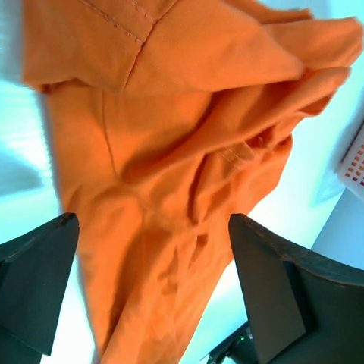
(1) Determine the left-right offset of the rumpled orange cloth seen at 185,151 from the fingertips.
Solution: right by 2 centimetres
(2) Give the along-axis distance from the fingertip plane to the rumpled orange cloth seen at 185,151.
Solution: 4 centimetres
